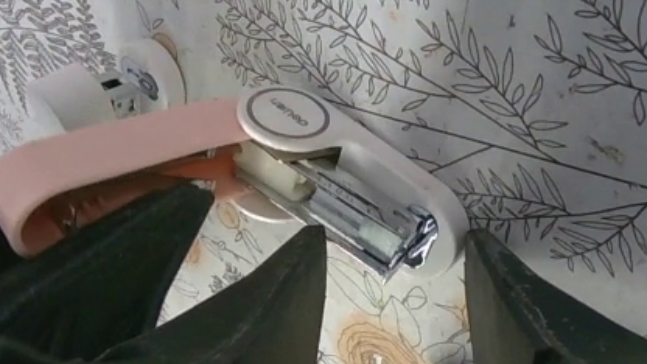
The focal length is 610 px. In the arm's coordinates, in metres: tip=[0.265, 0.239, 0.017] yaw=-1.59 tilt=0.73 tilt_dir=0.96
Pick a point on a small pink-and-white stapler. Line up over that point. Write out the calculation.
Small pink-and-white stapler: pixel (267, 136)
Where the gripper would land: (394, 241)
Offset right in the picture: about -0.028 m
Offset up in the picture: about 0.025 m
Picture right, in the arm's axes = (cos(yaw), sin(yaw)) = (cos(-1.59), sin(-1.59)) = (-0.019, -1.000)
Picture up, in the arm's axes = (-sin(yaw), cos(yaw)) = (1.000, -0.019)
Move = offset right * picture right + offset up * picture up = -0.028 * (-0.019, -1.000) + 0.025 * (1.000, -0.019) = (0.026, 0.028) m
New position = tip + move = (0.265, 0.239) + (0.026, 0.028) = (0.291, 0.267) m
Length of the move = sqrt(0.026^2 + 0.028^2) = 0.038 m
Lined up to begin with (within 0.02 m)? 0.038 >= 0.02, so no
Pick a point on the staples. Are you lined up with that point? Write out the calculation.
Staples: pixel (360, 214)
Where the gripper would land: (394, 241)
Offset right in the picture: about -0.007 m
Offset up in the picture: about 0.008 m
Picture right, in the arm's axes = (cos(yaw), sin(yaw)) = (cos(-1.59), sin(-1.59)) = (-0.019, -1.000)
Picture up, in the arm's axes = (-sin(yaw), cos(yaw)) = (1.000, -0.019)
Move = offset right * picture right + offset up * picture up = -0.007 * (-0.019, -1.000) + 0.008 * (1.000, -0.019) = (0.008, 0.007) m
New position = tip + move = (0.265, 0.239) + (0.008, 0.007) = (0.273, 0.246) m
Length of the move = sqrt(0.008^2 + 0.007^2) = 0.011 m
Lined up (within 0.02 m)? 0.011 < 0.02, so yes
